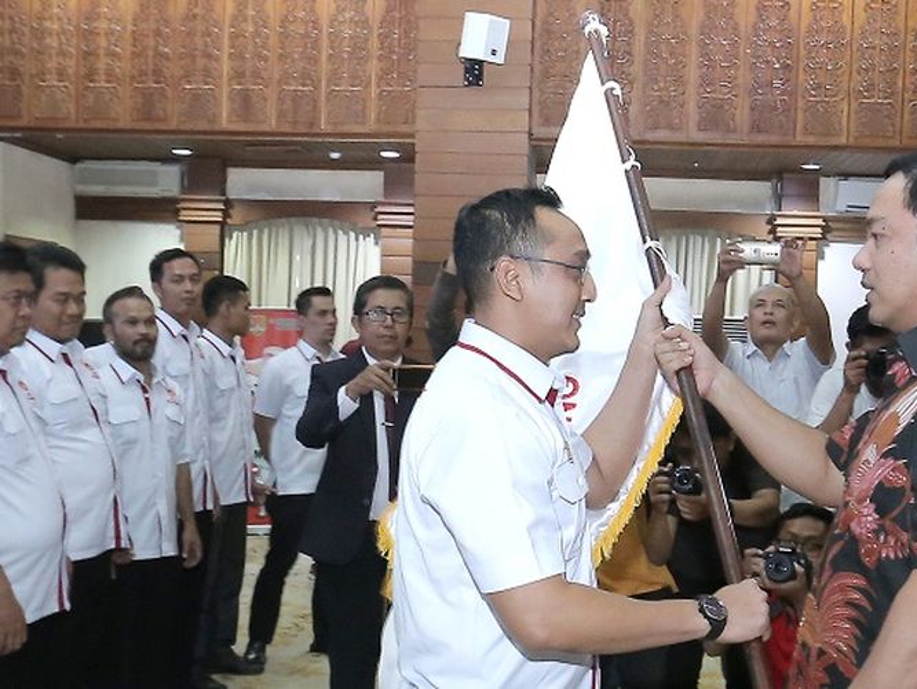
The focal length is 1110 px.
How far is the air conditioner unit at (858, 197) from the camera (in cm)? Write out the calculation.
Endpoints: (837, 184), (880, 184)
Real size ~ 29.4 cm
Size in pixels = 880 - 837 = 43 px
Distance from the camera = focal length * real size / size in pixels = 1110 * 29.4 / 43 = 758.9 cm
